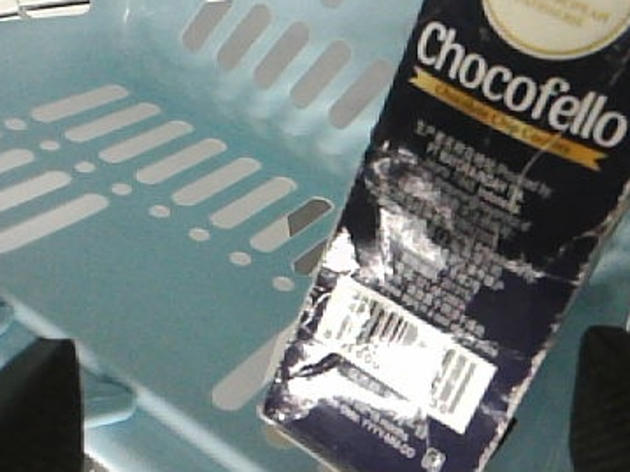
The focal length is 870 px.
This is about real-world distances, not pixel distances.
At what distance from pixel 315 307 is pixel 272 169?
6.84 inches

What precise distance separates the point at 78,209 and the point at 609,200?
0.192 meters

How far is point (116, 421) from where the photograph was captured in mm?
218

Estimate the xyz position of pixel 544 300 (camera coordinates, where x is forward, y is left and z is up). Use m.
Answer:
(0.141, -0.037, -0.011)

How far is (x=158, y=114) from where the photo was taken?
1.136 ft

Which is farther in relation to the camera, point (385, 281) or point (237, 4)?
point (237, 4)

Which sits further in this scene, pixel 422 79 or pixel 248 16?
pixel 248 16

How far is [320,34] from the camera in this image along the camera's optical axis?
0.323m

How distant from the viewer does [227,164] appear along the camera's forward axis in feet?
1.077

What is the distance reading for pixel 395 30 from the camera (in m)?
0.307

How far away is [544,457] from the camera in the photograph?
21.3 centimetres

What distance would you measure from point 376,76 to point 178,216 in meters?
0.091

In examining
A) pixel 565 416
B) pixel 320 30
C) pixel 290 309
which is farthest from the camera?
pixel 320 30

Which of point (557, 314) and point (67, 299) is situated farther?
point (67, 299)

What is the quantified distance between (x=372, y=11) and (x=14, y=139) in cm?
13.4

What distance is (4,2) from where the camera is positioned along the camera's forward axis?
1.034 ft

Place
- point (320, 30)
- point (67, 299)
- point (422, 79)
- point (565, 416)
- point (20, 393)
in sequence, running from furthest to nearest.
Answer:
point (320, 30)
point (67, 299)
point (565, 416)
point (422, 79)
point (20, 393)

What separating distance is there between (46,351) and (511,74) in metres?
0.076

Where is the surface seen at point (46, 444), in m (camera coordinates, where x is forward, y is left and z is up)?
(0.107, 0.032, -0.025)

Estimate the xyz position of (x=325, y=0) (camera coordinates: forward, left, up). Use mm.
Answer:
(317, -4, 87)

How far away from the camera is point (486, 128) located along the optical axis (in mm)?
134

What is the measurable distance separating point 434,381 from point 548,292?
0.029m

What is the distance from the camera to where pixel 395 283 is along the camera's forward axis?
155 mm
